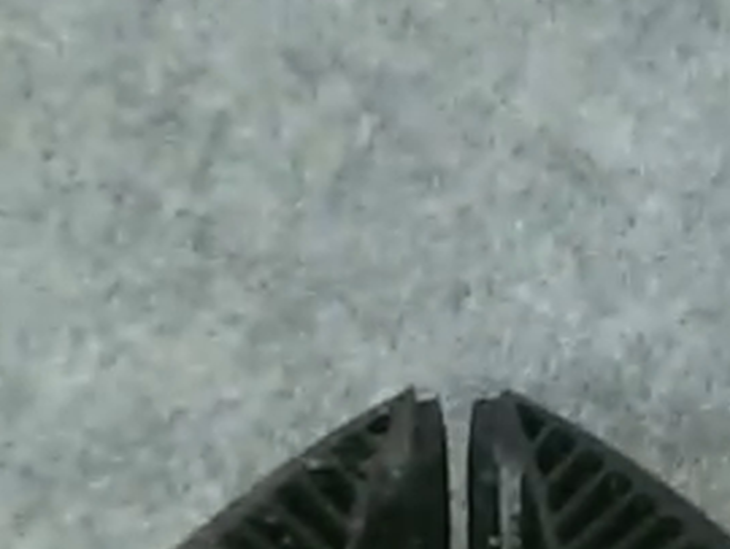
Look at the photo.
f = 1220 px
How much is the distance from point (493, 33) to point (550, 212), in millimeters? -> Just about 21 millimetres.
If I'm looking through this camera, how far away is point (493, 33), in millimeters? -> Point (493, 33) sits about 138 millimetres away.
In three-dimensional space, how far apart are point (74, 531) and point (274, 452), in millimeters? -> It comes to 21 millimetres.
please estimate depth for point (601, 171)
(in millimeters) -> Close to 140 millimetres.
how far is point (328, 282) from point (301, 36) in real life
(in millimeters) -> Straight line: 27 millimetres.
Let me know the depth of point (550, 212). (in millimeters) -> Roughly 139 millimetres.
